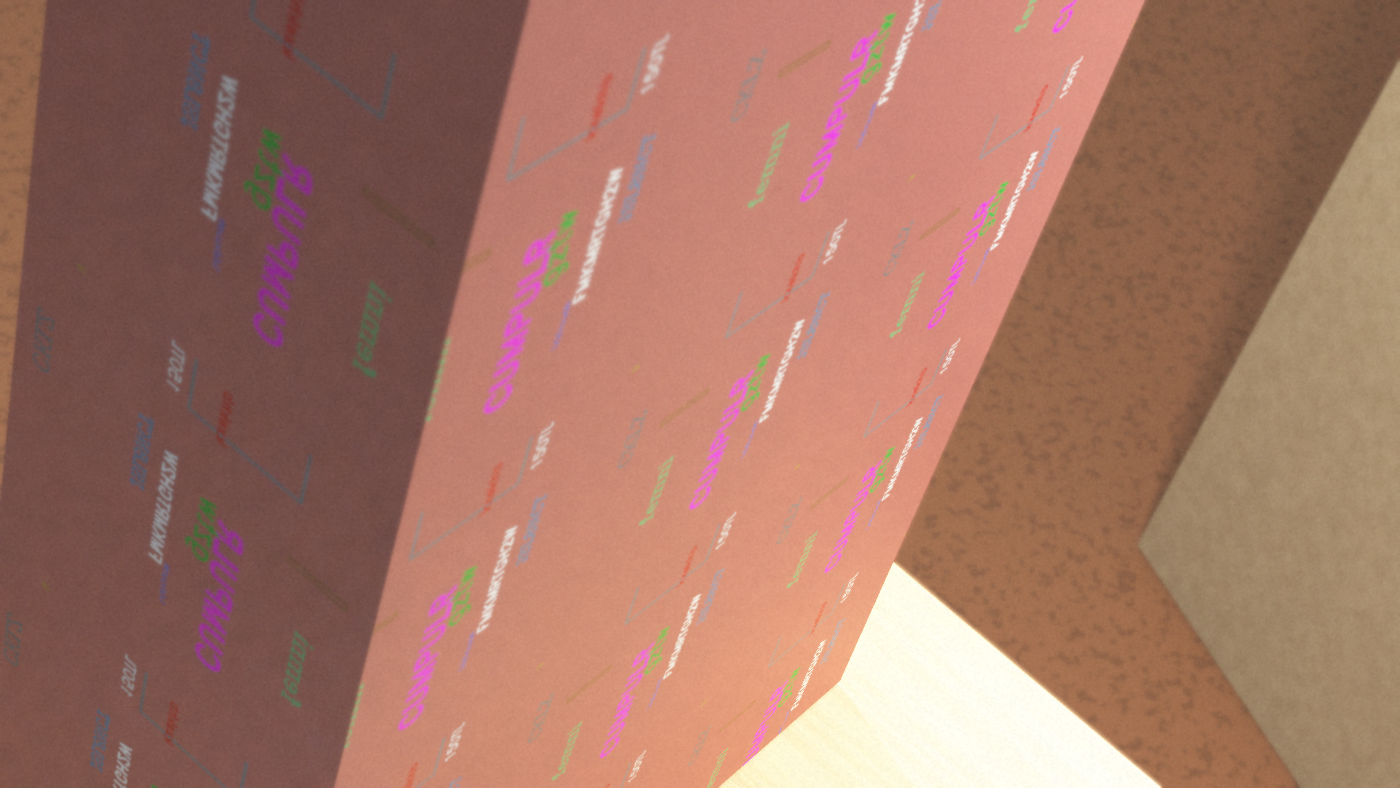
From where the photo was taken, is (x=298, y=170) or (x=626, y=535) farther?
(x=626, y=535)

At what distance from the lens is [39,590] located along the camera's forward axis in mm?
353

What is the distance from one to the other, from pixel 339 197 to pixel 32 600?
10.5cm

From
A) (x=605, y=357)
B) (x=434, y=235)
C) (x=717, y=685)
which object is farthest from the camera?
(x=717, y=685)

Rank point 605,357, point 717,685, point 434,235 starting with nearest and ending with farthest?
point 434,235 < point 605,357 < point 717,685

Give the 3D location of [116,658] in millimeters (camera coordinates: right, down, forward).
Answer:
(-74, 34, 348)

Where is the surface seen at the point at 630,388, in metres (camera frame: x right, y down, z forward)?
(-0.008, -0.001, 0.325)

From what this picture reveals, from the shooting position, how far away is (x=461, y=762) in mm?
361

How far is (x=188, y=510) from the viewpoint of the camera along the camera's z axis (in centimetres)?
32.1

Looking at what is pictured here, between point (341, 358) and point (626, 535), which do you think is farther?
point (626, 535)

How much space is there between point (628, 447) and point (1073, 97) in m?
0.098

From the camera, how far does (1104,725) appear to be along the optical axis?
2.452m

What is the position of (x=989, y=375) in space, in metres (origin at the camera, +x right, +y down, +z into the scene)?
(0.289, -0.018, 2.738)

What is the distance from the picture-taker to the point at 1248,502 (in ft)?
8.057

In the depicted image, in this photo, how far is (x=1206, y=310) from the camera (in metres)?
2.890

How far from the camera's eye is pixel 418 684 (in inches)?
12.99

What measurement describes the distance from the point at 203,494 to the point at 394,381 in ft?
0.145

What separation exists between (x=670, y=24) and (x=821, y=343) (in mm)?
107

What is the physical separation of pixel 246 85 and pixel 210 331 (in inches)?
1.39

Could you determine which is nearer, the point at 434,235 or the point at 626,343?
the point at 434,235

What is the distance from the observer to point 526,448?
1.019ft

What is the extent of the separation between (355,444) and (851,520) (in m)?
0.161

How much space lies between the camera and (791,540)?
421 millimetres
